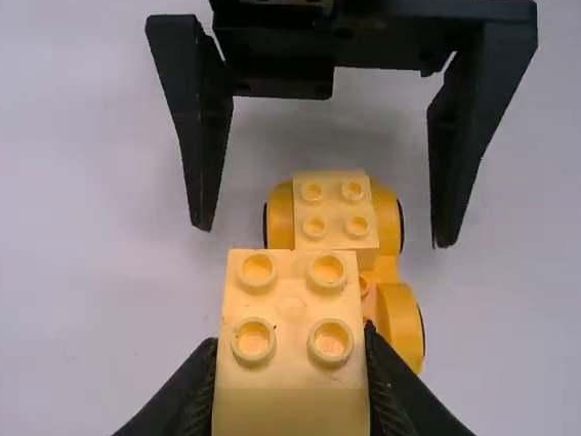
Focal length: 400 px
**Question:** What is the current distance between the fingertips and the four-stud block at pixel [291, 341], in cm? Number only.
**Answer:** 1.0

